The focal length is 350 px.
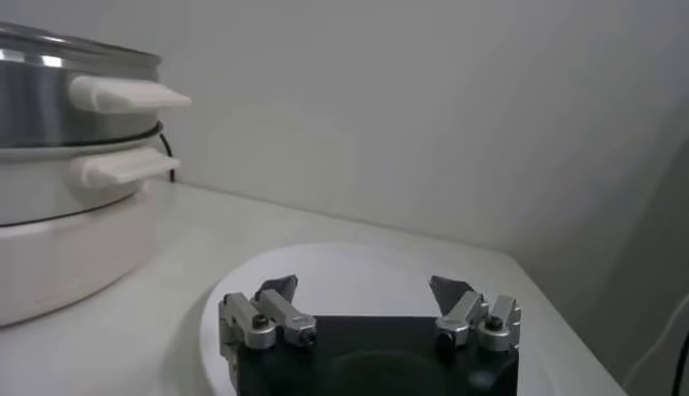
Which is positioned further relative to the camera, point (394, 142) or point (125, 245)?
point (394, 142)

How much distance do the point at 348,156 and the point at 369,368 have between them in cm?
49.1

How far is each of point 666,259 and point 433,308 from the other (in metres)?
0.49

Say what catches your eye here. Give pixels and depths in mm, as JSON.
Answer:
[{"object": "plate", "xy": [355, 262], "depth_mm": 453}]

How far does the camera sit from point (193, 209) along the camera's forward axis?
56.1 centimetres

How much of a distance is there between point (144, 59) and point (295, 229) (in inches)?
12.39

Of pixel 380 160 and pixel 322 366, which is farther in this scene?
pixel 380 160

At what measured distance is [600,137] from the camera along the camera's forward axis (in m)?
0.55

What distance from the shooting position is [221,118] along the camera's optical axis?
23.69 inches

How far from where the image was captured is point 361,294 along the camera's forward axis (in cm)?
41.3

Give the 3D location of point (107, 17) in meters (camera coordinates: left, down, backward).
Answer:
(0.396, -0.298, -0.573)

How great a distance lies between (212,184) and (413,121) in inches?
14.75

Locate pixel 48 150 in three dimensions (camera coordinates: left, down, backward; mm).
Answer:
(217, -36, -252)

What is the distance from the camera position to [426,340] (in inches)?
5.80

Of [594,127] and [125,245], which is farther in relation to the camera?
[594,127]

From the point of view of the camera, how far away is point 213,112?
600 mm

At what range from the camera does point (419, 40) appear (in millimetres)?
533

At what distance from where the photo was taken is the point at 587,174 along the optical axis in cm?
57.2
